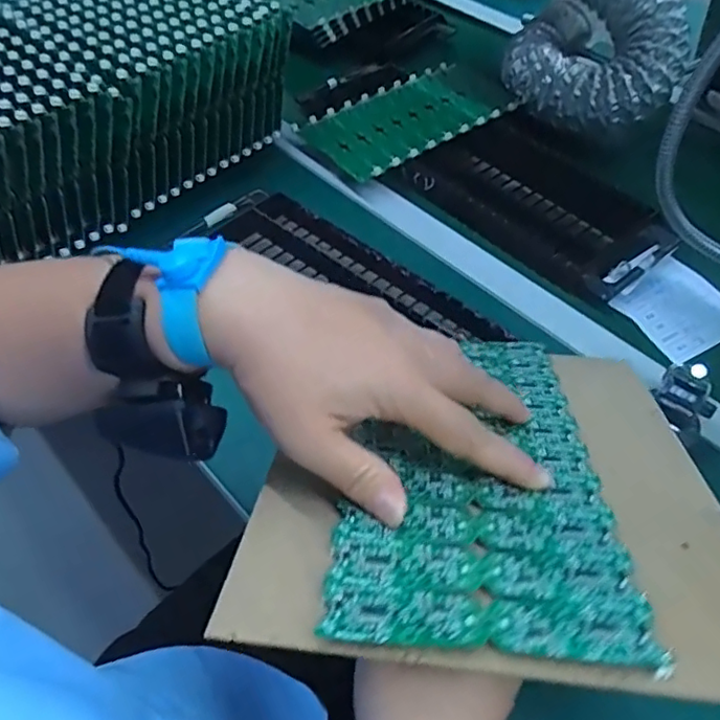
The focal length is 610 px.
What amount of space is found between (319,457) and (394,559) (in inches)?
2.12

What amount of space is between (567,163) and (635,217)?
0.10 m

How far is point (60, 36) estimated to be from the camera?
577 mm

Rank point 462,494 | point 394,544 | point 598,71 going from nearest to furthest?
point 394,544
point 462,494
point 598,71

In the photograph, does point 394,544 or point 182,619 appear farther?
point 182,619

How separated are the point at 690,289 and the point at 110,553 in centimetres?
100.2

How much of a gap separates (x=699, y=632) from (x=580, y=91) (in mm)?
617

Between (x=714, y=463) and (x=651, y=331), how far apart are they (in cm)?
14.0

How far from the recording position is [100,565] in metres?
1.08

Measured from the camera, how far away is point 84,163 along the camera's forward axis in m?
0.53

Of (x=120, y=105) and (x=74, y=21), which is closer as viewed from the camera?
(x=120, y=105)

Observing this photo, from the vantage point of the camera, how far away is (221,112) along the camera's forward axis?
60.1cm

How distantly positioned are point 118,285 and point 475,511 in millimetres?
203

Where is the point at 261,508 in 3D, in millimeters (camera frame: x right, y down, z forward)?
(-48, 72, 297)

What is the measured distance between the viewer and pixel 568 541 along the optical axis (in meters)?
0.27

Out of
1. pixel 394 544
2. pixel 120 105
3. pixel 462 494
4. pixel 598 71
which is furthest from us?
pixel 598 71

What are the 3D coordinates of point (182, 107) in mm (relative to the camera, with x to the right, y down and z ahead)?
(-165, -235, 566)

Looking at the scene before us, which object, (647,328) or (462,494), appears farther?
(647,328)

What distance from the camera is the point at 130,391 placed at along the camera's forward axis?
0.31 metres

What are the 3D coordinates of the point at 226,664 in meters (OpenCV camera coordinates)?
(-0.110, 0.251, 0.503)

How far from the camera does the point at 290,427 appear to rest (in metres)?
0.27

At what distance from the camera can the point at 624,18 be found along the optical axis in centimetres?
67.3

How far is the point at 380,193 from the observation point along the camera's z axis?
0.65 meters
